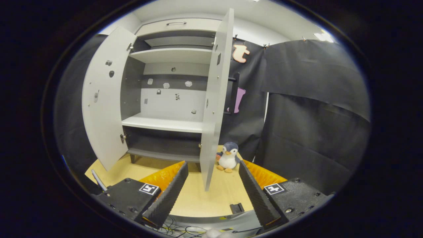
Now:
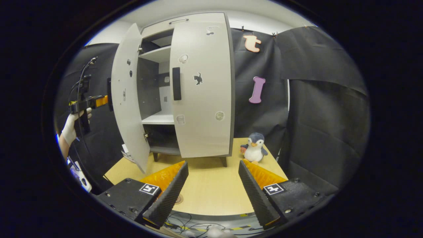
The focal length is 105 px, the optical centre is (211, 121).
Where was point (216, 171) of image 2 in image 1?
[192, 176]
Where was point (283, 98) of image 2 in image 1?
[260, 109]
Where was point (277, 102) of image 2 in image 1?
[254, 113]
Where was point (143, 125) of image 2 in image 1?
[122, 127]
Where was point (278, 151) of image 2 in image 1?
[252, 159]
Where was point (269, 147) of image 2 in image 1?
[242, 155]
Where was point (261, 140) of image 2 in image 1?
[235, 149]
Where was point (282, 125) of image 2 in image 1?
[256, 135]
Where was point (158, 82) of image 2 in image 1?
[140, 83]
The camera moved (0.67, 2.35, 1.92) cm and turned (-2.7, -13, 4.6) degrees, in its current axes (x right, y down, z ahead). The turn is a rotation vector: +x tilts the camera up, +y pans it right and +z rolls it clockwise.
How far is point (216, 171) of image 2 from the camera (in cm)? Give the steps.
In image 1: (192, 176)
Lens distortion: too large to triangulate
Depth: about 56.7 cm
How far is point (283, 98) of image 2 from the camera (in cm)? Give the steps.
In image 1: (260, 109)
Lens distortion: too large to triangulate
Depth: about 86.4 cm
